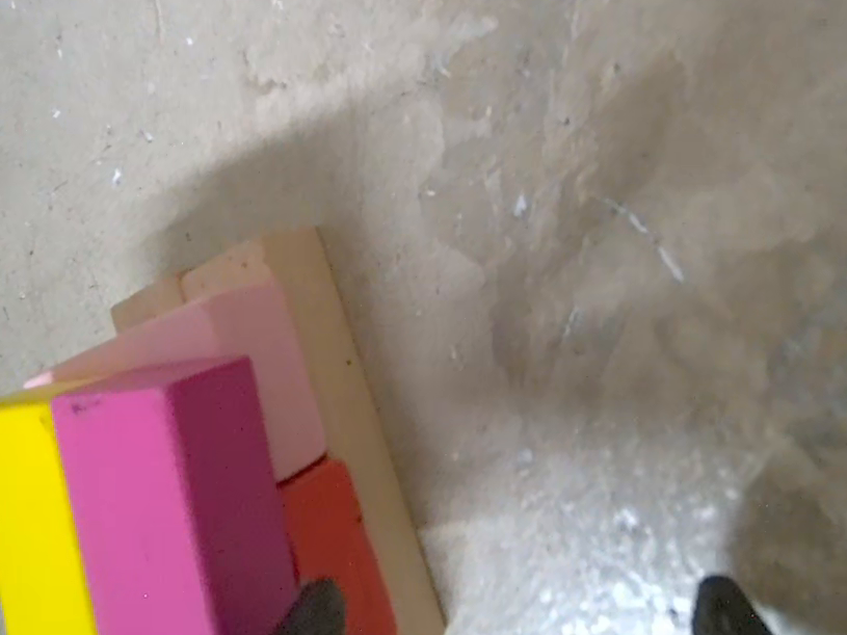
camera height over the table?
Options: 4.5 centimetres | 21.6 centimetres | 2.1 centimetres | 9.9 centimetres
9.9 centimetres
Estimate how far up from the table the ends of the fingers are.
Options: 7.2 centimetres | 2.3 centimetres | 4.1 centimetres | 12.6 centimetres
2.3 centimetres
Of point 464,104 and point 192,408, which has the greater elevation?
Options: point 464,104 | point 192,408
point 192,408
